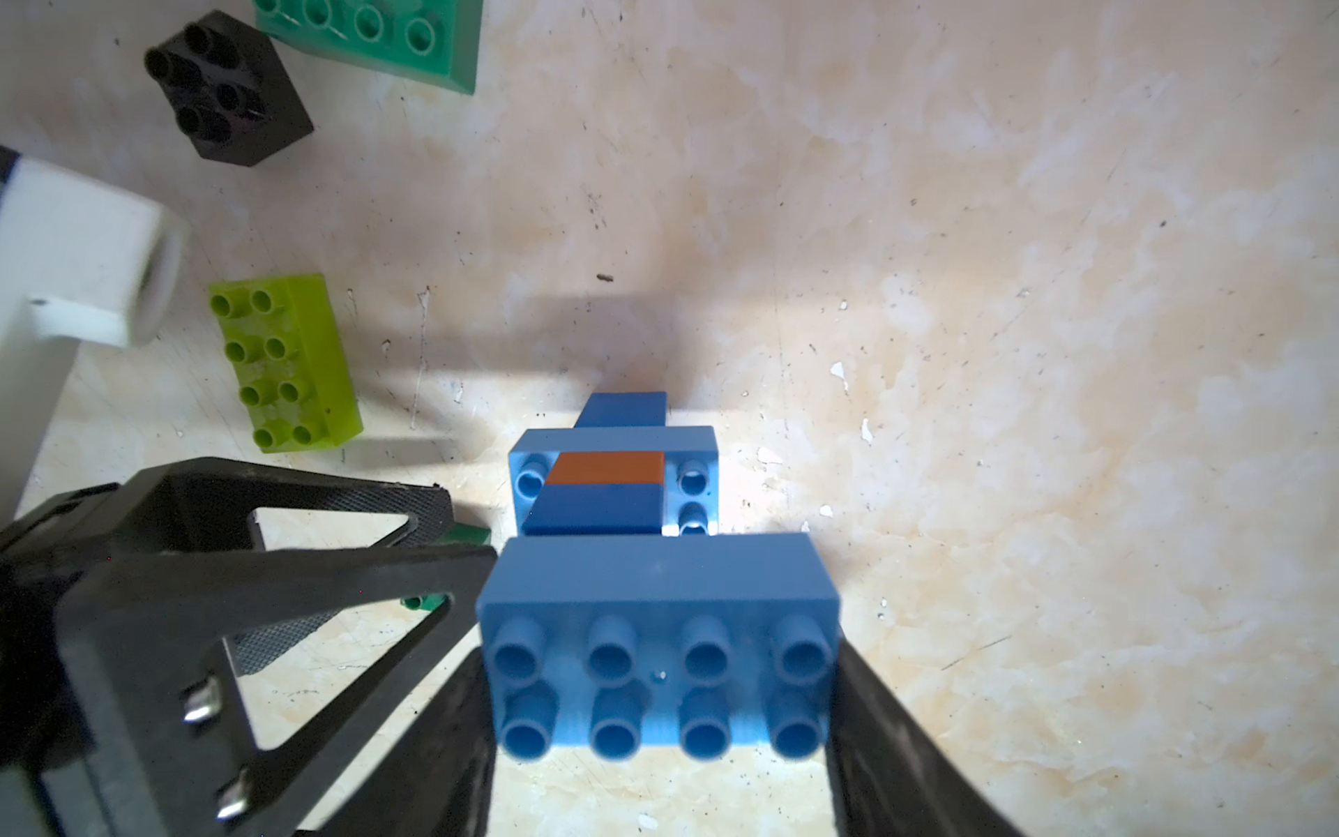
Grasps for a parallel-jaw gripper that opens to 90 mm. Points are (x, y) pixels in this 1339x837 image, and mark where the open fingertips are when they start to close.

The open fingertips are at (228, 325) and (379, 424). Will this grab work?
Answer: Yes

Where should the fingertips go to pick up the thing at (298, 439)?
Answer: [[297, 248], [314, 455]]

